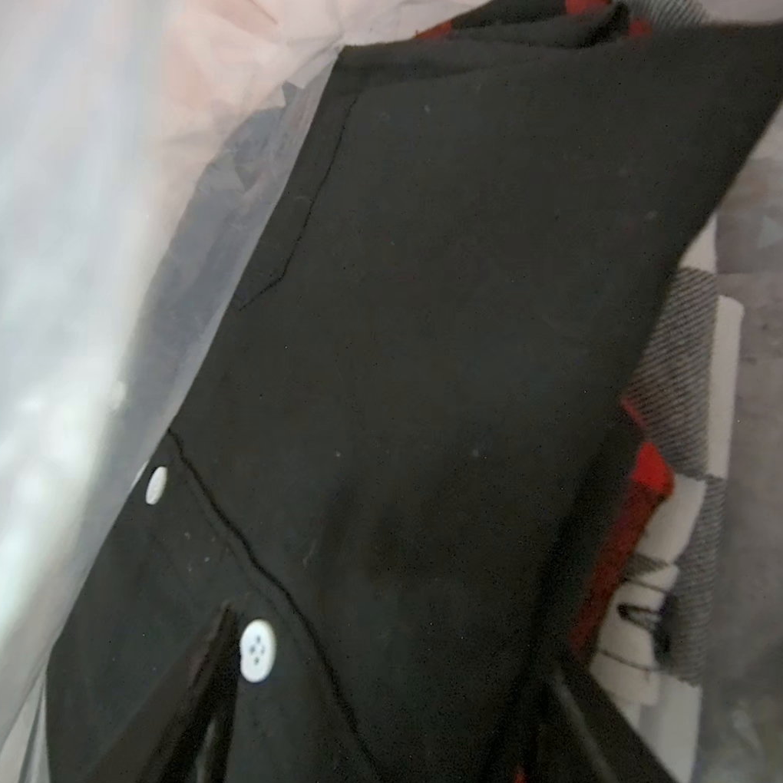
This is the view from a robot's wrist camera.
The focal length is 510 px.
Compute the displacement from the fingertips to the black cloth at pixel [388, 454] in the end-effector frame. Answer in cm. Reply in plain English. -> To land the fingertips on the black cloth at pixel [388, 454], translate the gripper 0.2 cm to the right, 1.6 cm up and 3.0 cm forward.
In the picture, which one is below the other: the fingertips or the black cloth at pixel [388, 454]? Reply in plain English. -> The fingertips appear below the black cloth at pixel [388, 454] in the picture.
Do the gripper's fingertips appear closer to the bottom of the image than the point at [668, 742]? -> No.
